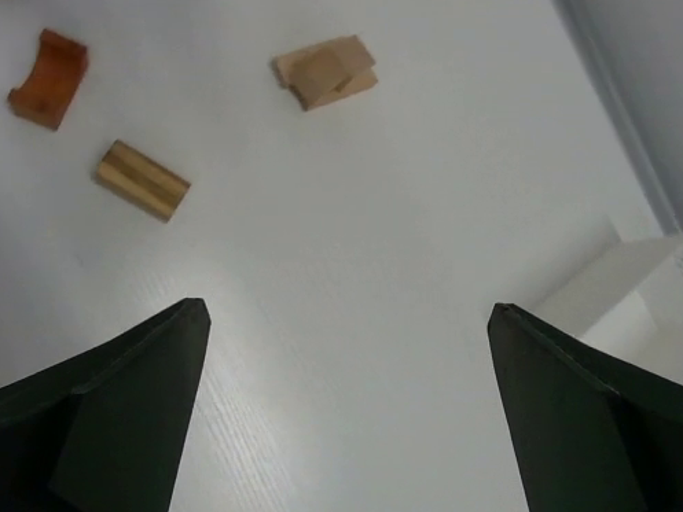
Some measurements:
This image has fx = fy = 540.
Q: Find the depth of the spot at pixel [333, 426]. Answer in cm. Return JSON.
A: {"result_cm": 43.7}
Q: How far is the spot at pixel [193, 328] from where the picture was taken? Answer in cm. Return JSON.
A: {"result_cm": 14.4}
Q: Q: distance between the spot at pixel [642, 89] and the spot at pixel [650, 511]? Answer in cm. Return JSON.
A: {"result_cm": 67.0}
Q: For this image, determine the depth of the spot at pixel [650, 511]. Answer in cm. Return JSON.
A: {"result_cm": 7.2}
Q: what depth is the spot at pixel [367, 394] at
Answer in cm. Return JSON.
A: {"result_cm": 45.2}
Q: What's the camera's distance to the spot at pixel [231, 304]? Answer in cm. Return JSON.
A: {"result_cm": 42.0}
